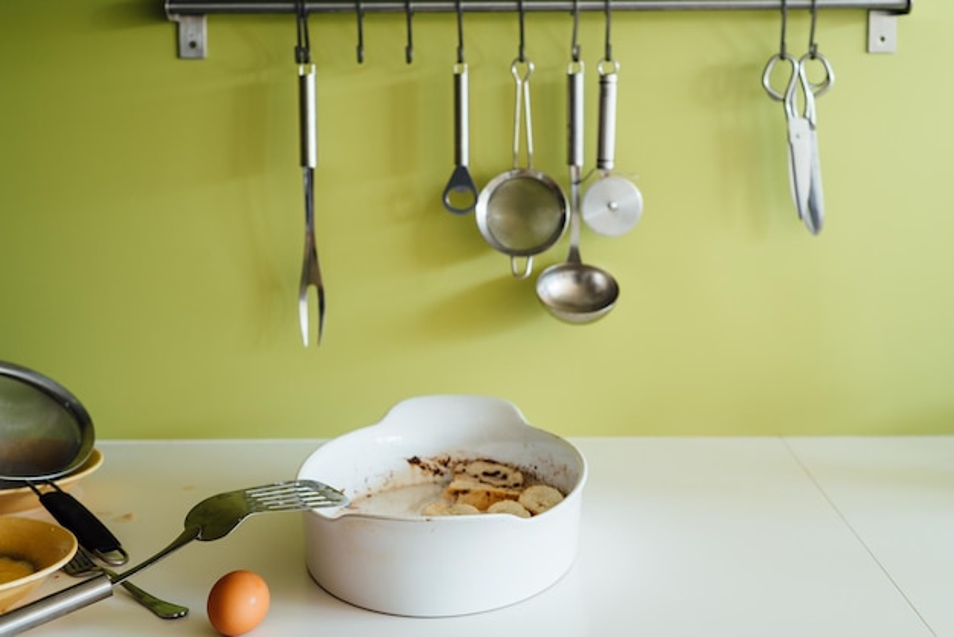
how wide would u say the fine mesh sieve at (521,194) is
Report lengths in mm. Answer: 92 millimeters
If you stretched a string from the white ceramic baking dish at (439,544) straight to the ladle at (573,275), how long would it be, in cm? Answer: 45.7 centimeters
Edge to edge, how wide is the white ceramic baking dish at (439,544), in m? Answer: 0.245 meters
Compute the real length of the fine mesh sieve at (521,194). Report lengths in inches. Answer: 9.3 inches
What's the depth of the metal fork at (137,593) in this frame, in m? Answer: 1.433 meters
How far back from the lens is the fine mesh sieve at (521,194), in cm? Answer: 172.6 centimeters
